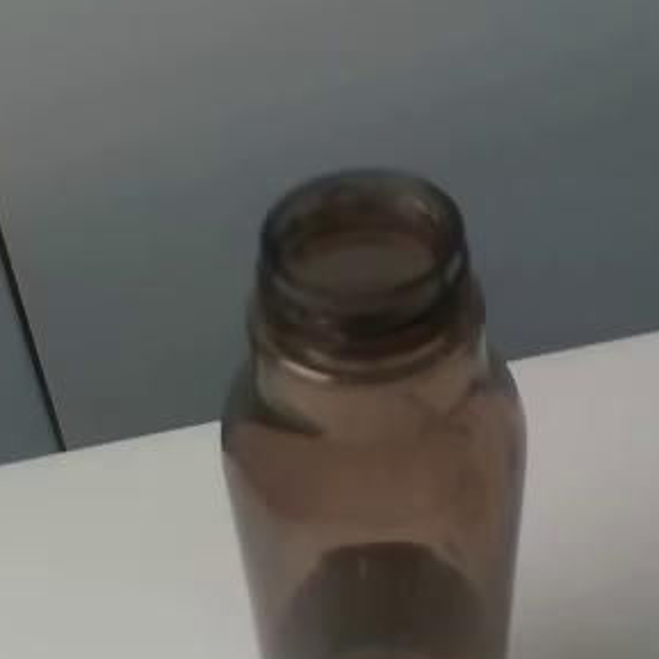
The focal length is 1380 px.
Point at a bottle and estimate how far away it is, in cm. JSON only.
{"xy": [372, 411], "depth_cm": 26.4}
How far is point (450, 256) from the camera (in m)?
0.26
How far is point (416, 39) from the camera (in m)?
0.60
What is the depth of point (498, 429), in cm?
28.0
